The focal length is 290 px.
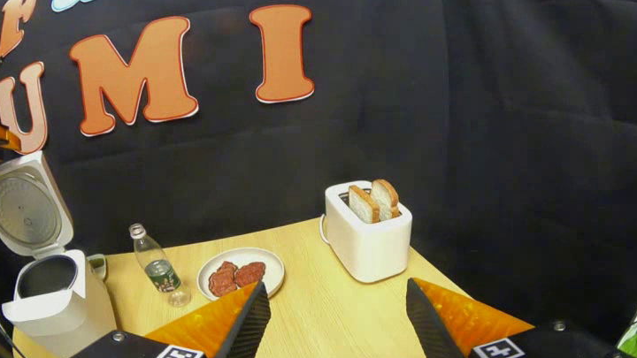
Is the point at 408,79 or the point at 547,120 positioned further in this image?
the point at 408,79

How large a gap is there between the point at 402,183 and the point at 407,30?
1.863 ft

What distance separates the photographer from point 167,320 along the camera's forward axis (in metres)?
0.439

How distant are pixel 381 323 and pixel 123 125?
0.772 m

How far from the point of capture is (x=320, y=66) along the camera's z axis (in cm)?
69.9

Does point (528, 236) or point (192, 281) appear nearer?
point (192, 281)

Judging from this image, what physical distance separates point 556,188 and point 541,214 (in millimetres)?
93

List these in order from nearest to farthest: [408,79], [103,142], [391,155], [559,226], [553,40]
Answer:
1. [553,40]
2. [559,226]
3. [103,142]
4. [408,79]
5. [391,155]

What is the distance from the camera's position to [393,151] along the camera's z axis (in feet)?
2.848

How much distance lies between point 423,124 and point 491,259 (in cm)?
55.7

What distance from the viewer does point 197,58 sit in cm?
59.7

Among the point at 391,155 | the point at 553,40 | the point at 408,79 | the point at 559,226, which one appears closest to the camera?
the point at 553,40

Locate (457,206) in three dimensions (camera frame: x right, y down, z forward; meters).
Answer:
(0.466, 0.111, 0.866)

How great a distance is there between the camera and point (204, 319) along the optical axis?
103mm

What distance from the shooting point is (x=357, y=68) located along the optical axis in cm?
72.8

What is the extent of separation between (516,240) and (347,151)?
23.61 inches

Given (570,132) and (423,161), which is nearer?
(570,132)

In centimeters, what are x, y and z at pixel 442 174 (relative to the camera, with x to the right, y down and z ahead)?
(44.8, -1.3, 95.3)

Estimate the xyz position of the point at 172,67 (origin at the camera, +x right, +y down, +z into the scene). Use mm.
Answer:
(-367, -305, 584)

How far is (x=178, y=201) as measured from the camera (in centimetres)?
72.7

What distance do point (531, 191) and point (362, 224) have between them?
521 mm

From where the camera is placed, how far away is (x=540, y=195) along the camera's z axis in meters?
0.578

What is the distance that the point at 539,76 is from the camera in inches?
19.84
